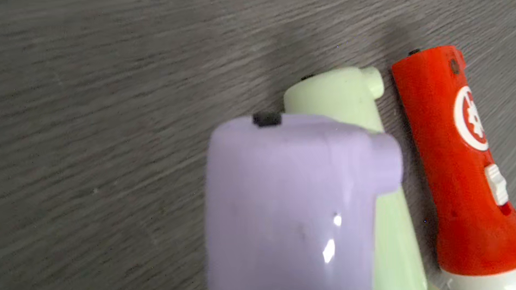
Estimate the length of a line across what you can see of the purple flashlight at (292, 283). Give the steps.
True size ≈ 3.2 cm
Edges: (206, 282), (372, 284)
Apparent size = √((372 − 206)² + (284 − 282)²) = 166 px
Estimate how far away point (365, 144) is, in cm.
6.8
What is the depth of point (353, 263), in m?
0.07
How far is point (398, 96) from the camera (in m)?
0.21
